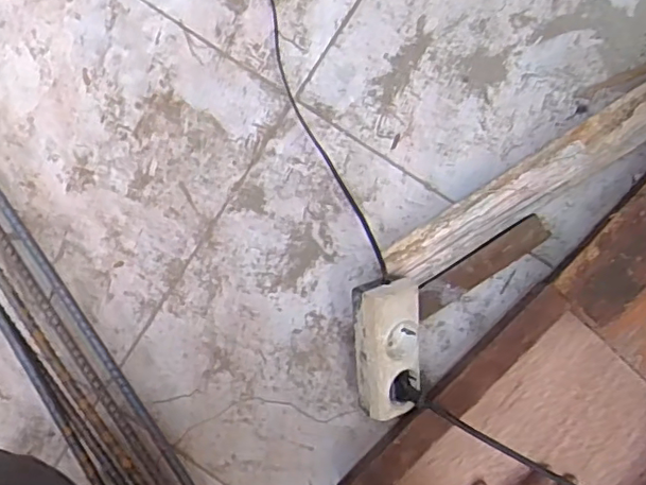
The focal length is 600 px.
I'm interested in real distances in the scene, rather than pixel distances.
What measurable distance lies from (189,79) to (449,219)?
0.33m

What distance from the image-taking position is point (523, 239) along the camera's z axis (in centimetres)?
60.7

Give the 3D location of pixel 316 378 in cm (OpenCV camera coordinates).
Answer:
(-0.7, 15.1, 66.6)

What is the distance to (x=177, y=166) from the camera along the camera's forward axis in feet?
2.23

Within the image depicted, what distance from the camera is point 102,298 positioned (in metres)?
0.69

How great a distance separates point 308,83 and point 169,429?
0.42m

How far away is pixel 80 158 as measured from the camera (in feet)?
2.27

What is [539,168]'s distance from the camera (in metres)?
0.61

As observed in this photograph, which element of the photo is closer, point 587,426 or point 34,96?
point 587,426

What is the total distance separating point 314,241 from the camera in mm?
666

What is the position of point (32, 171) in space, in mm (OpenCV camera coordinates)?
(-331, -81, 696)

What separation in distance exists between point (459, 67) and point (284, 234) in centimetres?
26.8

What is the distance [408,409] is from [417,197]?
0.740ft

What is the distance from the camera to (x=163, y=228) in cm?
68.2

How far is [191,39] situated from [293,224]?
24.0 cm

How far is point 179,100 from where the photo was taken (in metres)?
0.68

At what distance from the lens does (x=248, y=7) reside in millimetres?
676

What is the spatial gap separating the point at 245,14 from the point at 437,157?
270mm

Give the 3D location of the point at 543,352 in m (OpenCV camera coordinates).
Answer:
(0.234, 0.117, 0.627)

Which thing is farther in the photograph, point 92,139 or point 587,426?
point 92,139
